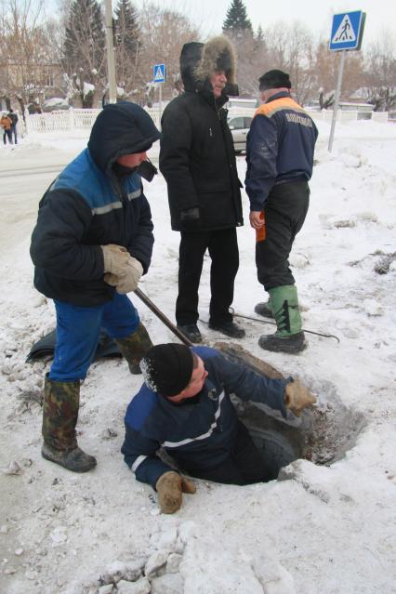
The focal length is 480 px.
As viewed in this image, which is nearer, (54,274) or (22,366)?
(54,274)

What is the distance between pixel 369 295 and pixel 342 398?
188 centimetres

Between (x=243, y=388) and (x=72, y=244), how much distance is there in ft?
3.80

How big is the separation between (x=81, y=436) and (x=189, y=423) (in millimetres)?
766

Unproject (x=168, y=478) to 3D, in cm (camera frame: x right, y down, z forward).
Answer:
(-13, 83, 219)

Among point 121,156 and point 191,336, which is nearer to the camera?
point 121,156

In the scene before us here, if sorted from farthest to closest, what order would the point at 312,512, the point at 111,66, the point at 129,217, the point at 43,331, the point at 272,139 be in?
the point at 111,66 → the point at 43,331 → the point at 272,139 → the point at 129,217 → the point at 312,512

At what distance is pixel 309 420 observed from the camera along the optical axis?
2.92m

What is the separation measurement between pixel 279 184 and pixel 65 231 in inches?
71.3

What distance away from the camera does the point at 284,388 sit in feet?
8.41

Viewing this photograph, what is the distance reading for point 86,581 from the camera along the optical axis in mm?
1871

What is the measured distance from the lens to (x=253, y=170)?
3.26 m

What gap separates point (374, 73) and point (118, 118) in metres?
54.9

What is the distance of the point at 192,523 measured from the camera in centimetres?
203

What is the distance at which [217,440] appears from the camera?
2578 millimetres

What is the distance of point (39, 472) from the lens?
2.46 meters

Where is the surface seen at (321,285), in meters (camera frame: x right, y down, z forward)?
(1.25, -0.11, 4.85)

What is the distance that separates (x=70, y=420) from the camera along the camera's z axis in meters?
2.47

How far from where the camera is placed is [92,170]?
7.23ft

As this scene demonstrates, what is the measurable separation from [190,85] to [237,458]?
8.00 feet

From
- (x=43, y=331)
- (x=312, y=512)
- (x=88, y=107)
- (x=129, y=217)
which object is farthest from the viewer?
(x=88, y=107)

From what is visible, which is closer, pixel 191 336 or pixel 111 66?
pixel 191 336

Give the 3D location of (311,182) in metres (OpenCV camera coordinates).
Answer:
(2.11, -2.12, 8.84)
